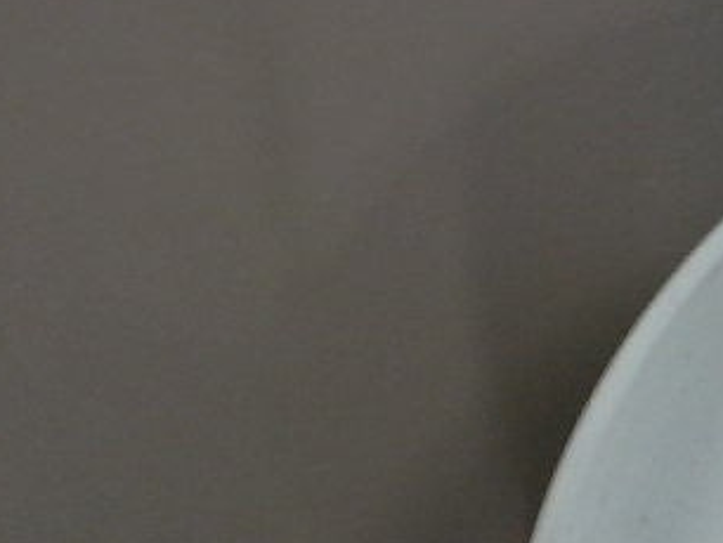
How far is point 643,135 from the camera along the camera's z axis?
190 millimetres

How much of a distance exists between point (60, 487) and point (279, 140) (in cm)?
6.7

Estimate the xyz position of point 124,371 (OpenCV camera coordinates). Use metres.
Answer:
(-0.039, 0.016, 0.185)

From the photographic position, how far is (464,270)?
18.8 cm

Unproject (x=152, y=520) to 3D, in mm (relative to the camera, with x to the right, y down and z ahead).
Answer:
(-34, 41, 186)

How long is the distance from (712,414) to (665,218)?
3.5 centimetres

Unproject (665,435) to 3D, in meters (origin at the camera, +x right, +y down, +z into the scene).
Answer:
(0.048, 0.026, 0.176)

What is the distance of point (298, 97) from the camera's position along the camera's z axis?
7.28 inches

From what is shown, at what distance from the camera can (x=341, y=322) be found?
187 mm

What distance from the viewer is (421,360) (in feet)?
0.618

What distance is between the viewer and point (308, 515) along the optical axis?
0.188m

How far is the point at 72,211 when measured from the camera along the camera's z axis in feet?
0.600

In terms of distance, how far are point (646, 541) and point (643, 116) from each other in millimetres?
72

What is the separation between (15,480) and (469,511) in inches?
2.93

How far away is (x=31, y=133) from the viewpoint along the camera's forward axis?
0.596ft

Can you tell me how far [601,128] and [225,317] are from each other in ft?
0.237

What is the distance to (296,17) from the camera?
18.4 centimetres

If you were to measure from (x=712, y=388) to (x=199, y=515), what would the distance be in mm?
86
